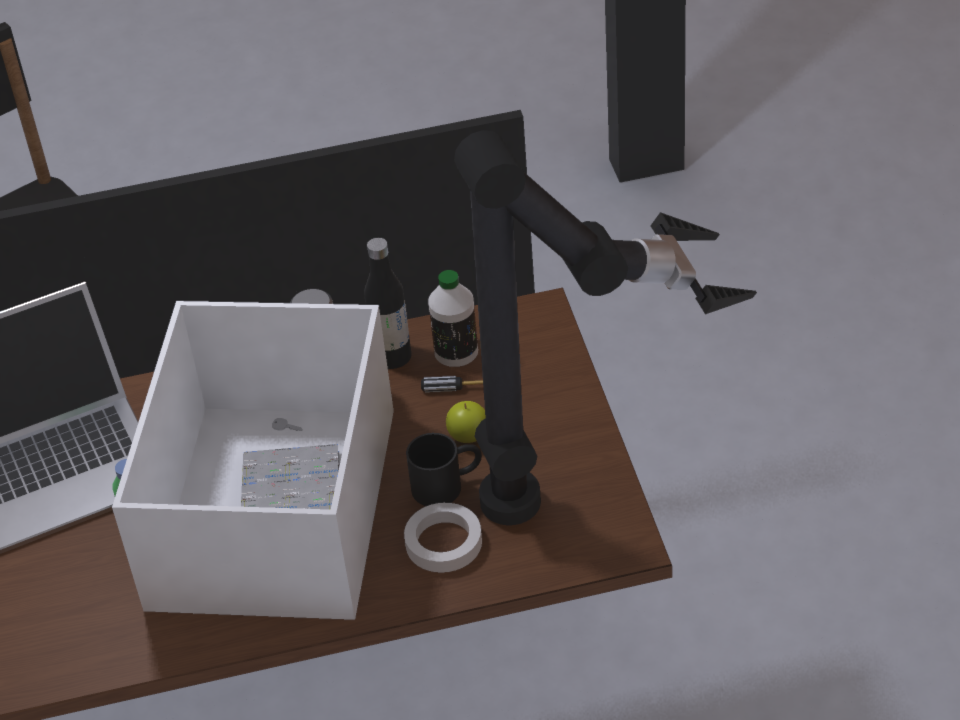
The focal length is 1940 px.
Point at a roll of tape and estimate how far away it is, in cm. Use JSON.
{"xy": [449, 557], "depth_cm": 271.7}
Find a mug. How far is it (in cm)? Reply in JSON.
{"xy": [437, 468], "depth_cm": 276.3}
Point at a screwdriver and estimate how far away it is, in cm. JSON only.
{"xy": [445, 384], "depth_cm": 297.1}
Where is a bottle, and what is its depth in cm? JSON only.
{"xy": [388, 304], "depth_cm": 293.5}
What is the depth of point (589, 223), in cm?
249.8
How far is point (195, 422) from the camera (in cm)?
293.4
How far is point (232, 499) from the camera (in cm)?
285.1
